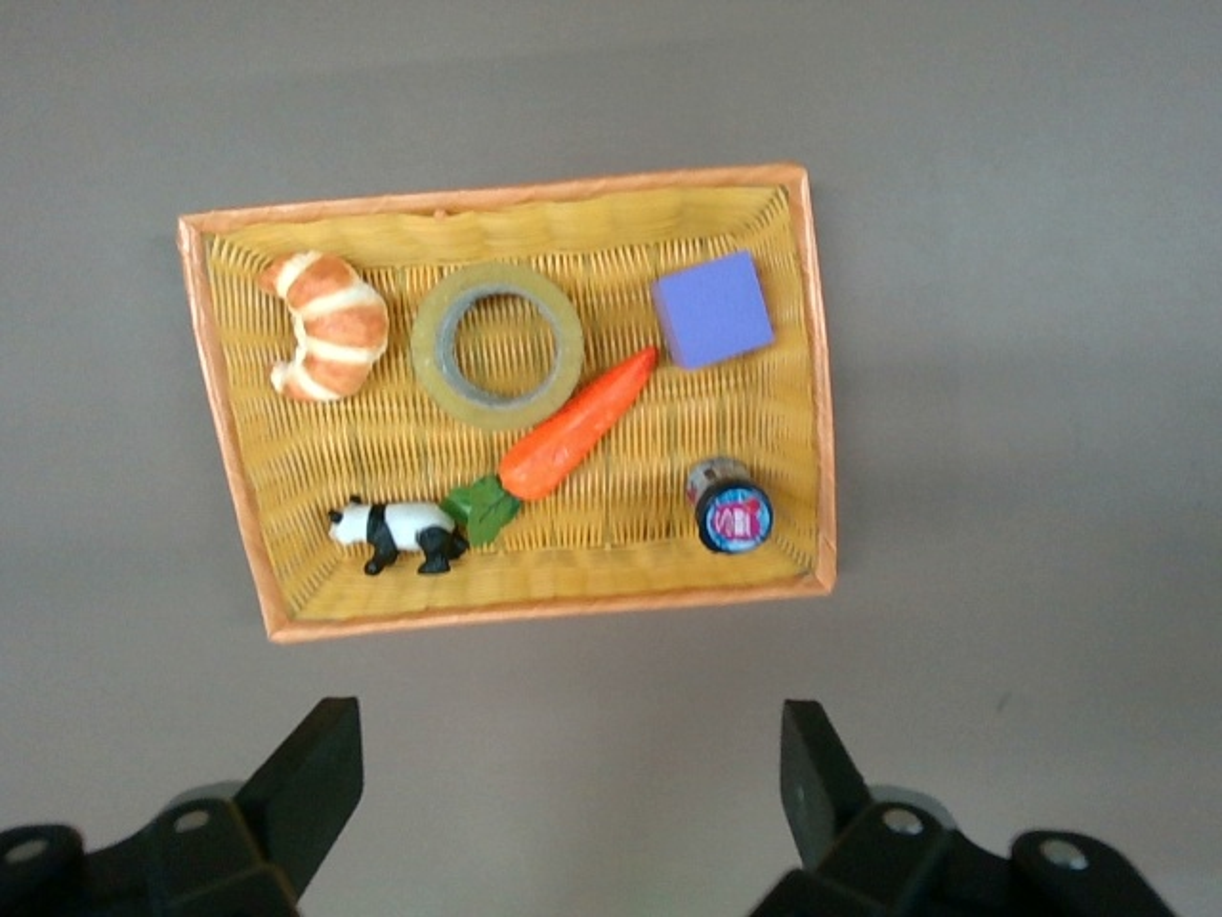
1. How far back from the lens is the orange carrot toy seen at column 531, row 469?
50.9 cm
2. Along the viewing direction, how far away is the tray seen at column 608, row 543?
55.9 cm
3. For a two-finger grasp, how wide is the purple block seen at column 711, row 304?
6.5 cm
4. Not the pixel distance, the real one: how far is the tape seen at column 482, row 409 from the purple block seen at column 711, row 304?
16.4 cm
